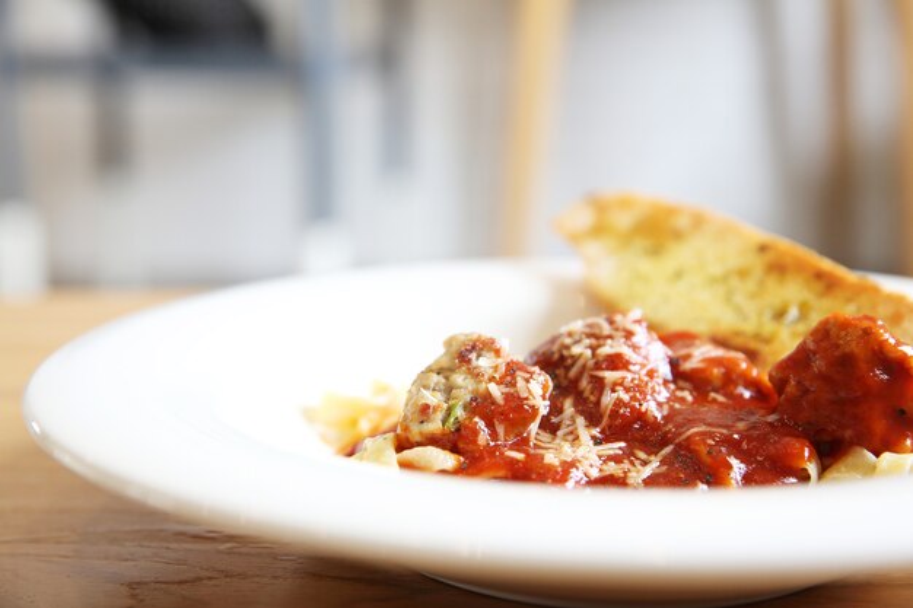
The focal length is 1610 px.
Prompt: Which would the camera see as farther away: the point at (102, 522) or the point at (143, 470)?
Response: The point at (102, 522)

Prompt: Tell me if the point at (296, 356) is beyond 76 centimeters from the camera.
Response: No

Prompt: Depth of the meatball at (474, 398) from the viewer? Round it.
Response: 41 centimeters

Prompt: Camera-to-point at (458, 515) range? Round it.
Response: 31 centimeters

